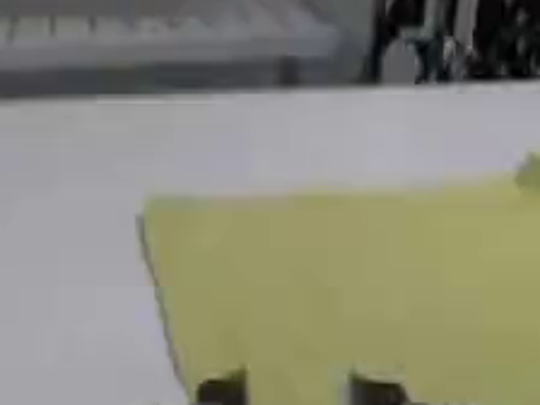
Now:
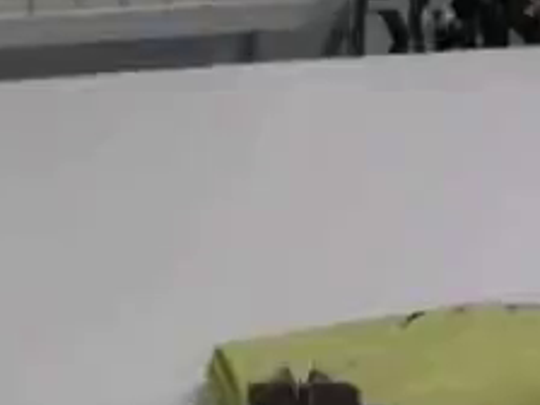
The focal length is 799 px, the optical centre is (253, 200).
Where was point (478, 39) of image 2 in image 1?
[501, 70]
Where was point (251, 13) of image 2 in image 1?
[288, 41]
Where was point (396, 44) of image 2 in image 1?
[424, 71]
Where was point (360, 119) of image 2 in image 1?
[338, 138]
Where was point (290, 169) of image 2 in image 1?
[271, 175]
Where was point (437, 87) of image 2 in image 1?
[410, 115]
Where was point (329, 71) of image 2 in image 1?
[324, 98]
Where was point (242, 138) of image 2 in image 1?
[240, 150]
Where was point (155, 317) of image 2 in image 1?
[150, 270]
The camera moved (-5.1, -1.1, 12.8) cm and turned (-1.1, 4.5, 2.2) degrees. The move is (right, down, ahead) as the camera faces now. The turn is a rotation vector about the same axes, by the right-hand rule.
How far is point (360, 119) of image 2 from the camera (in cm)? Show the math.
Same point in image 1: (338, 138)
Lens distortion: small
Without the rotation = (338, 138) rotated by (1.1, -4.5, -2.2) degrees = (272, 121)
Shift in x = 272 - 360 = -88 px
Pixels from centre = 272 - 253 = 19 px
Depth = (focal length × move right - pixels from centre × move ahead) / shift = (799 × (-5.1) - 19 × 12.8) / (-88) = (-4074.9 - 243.2) / (-88) = -4318.1 / (-88) = 49.1 cm
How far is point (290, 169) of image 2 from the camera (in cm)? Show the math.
Same point in image 1: (271, 175)
Lens distortion: small
Without the rotation = (271, 175) rotated by (1.1, -4.5, -2.2) degrees = (207, 160)
Shift in x = 207 - 290 = -83 px
Pixels from centre = 207 - 253 = -46 px
Depth = (focal length × move right - pixels from centre × move ahead) / shift = (799 × (-5.1) - (-46) × 12.8) / (-83) = (-4074.9 - (-588.8)) / (-83) = -3486.1 / (-83) = 42.0 cm
